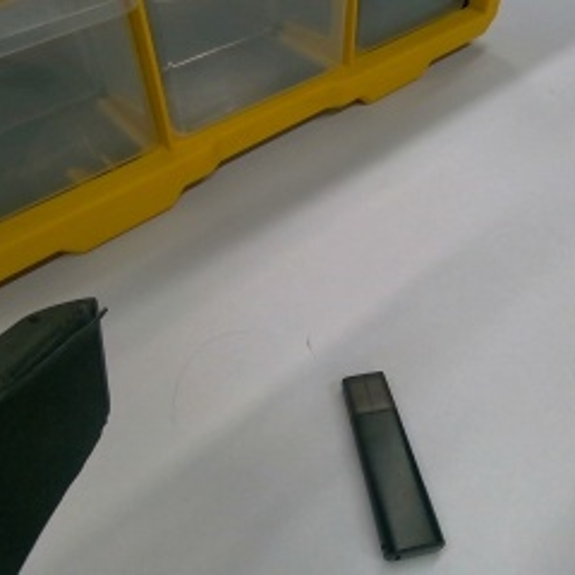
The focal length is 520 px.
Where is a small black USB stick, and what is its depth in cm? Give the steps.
Position in the image: (398, 499)
Edge pixels: (364, 473), (414, 456)
Size in pixels = sqrt((414 - 364)^2 + (473 - 456)^2) = 53 px
Actual size: about 1.7 cm
Depth = focal length * actual size / size in pixels = 520 * 1.7 / 53 = 16.7 cm
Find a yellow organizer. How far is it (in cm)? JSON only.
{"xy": [8, 125], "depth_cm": 19.6}
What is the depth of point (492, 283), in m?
0.226
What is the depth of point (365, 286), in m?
0.225
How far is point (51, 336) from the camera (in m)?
0.078
